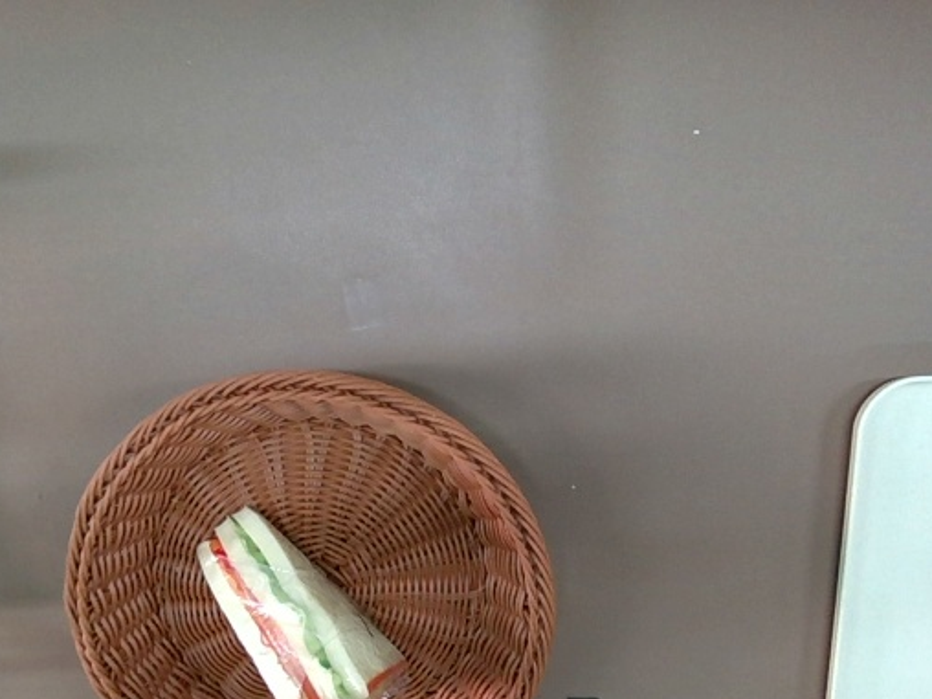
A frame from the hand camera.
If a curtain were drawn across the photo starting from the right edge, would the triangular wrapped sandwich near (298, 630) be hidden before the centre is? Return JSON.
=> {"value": "no"}
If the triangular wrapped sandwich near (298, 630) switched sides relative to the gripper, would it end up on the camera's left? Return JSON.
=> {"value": "no"}
